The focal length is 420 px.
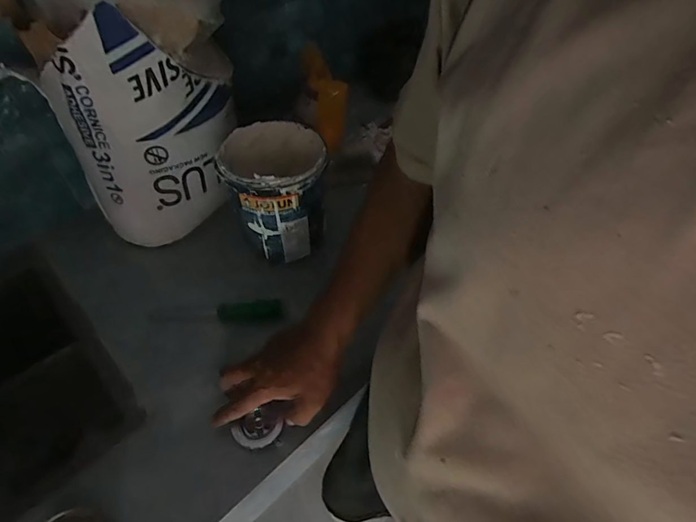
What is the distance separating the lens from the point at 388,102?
100.2 cm

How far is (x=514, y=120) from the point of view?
0.546ft

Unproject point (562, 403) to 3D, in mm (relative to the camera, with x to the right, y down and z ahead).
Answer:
(91, 61, 180)

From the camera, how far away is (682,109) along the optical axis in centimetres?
12.5

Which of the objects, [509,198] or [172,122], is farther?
[172,122]

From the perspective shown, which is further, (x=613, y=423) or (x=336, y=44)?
(x=336, y=44)

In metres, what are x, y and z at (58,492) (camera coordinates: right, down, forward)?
(-0.324, 0.259, 0.471)

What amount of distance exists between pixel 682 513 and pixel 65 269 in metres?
0.786

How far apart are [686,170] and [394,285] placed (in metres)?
0.342

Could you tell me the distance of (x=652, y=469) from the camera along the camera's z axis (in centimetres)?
15.3

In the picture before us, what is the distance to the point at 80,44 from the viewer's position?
47.6cm

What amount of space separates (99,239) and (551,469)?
0.737 meters

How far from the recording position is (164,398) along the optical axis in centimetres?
53.4

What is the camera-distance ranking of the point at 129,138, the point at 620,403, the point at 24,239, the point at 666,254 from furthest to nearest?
the point at 24,239 > the point at 129,138 > the point at 620,403 > the point at 666,254

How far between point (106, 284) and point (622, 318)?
71.4 cm

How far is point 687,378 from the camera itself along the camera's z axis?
13.8 cm

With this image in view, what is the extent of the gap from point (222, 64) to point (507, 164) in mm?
546

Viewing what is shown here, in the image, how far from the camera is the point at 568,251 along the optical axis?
157 mm

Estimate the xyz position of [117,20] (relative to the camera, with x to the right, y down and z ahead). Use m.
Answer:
(-0.255, -0.267, 0.466)

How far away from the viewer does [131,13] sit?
1.520 ft

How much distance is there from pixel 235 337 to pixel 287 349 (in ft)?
0.495

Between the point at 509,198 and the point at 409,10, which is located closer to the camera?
the point at 509,198

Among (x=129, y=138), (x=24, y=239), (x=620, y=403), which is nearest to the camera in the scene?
(x=620, y=403)
